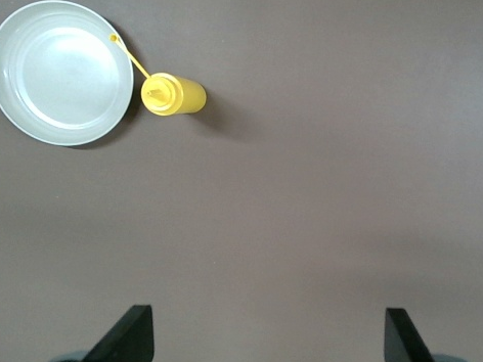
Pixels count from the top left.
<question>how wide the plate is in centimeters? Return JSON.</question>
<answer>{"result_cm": 19.9}</answer>
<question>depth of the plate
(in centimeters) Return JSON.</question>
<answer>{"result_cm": 56.7}</answer>
